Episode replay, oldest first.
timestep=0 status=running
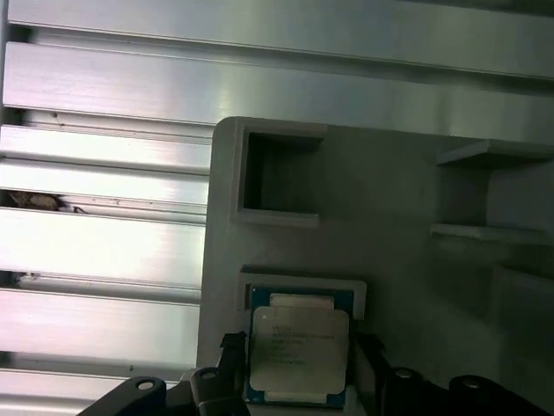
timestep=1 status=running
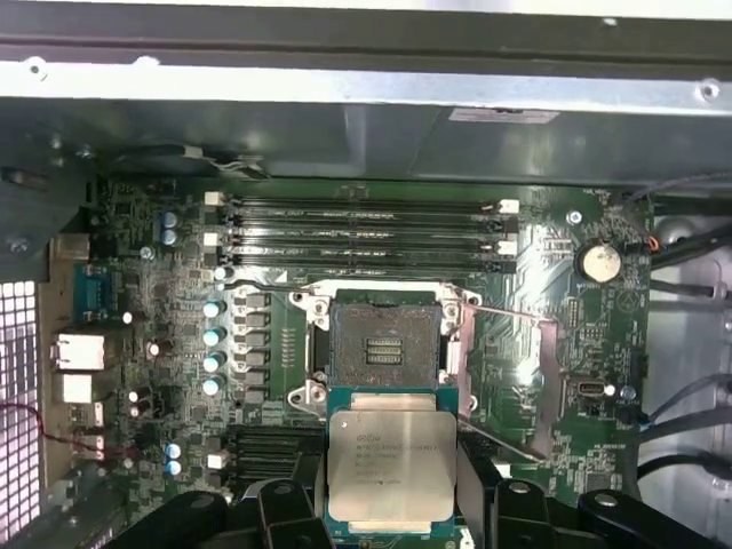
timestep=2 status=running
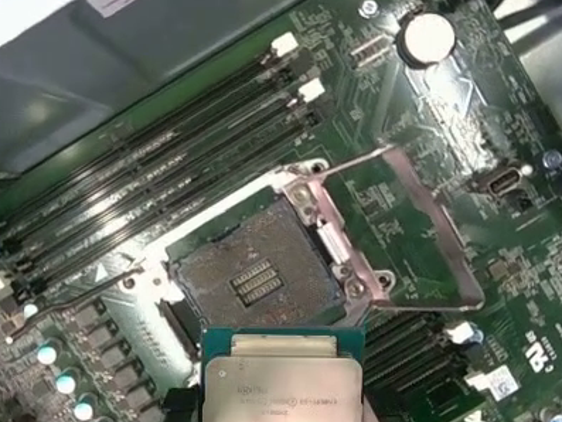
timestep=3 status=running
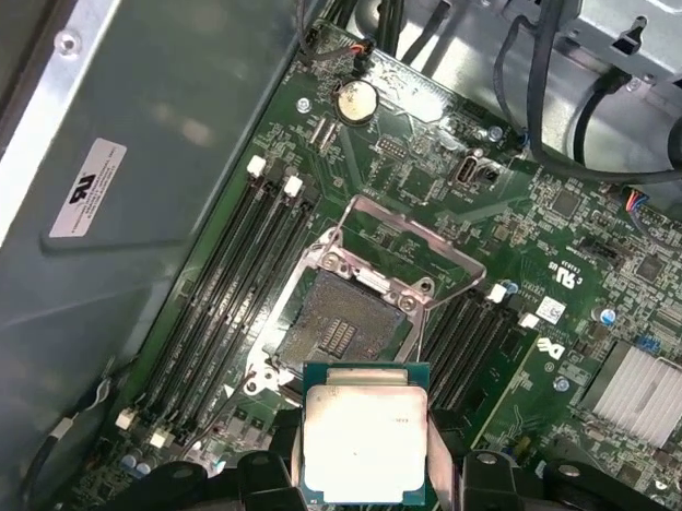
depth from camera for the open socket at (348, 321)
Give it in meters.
0.231m

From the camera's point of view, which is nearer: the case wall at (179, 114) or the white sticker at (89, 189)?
the white sticker

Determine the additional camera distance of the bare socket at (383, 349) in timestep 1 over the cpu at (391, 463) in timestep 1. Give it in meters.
0.098m

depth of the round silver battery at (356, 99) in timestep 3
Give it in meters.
0.221m

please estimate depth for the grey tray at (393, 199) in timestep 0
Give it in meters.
0.165m

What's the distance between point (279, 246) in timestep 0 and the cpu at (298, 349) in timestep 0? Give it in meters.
0.046m

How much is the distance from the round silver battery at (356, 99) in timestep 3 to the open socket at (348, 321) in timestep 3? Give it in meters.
0.115m

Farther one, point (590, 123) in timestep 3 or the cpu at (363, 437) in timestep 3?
point (590, 123) in timestep 3

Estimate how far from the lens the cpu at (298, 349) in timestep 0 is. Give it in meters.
0.149m

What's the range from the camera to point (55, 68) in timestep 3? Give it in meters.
0.081m

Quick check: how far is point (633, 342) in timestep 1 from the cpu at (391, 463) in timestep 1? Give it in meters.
0.172m

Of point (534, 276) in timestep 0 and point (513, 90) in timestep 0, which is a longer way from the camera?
point (513, 90) in timestep 0

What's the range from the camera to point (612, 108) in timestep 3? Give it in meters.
0.239m

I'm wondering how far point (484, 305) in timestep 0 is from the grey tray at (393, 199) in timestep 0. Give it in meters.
0.070m

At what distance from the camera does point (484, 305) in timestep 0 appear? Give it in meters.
0.168m

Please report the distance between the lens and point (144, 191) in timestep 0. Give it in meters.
0.170m

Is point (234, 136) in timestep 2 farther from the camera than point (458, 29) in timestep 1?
yep

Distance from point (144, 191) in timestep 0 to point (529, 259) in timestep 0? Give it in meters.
0.192m

